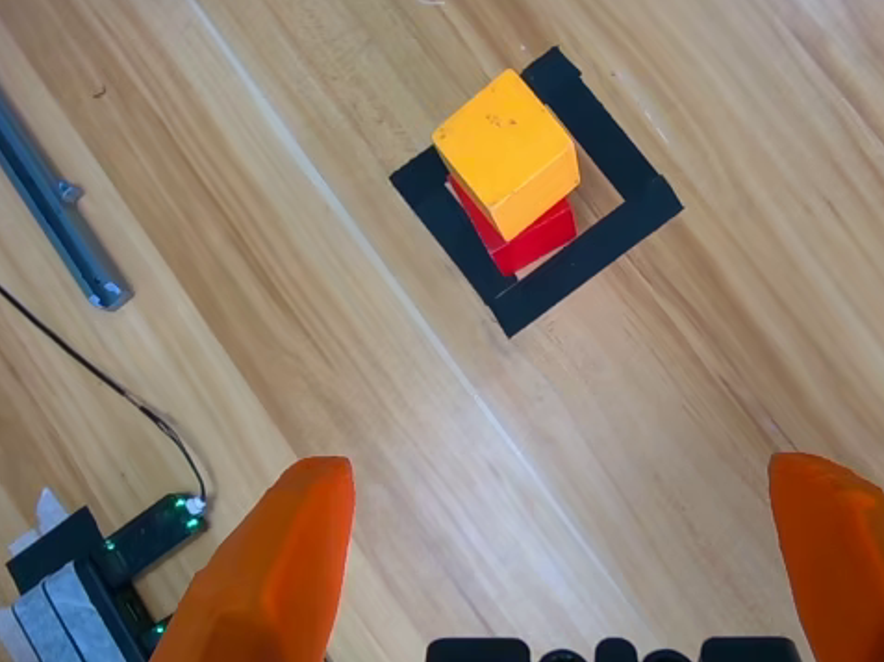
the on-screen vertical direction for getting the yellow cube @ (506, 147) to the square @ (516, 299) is down
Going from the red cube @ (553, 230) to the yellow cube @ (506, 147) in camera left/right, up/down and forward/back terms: 0.7 inches left, 0.6 inches up and 2.3 inches back.
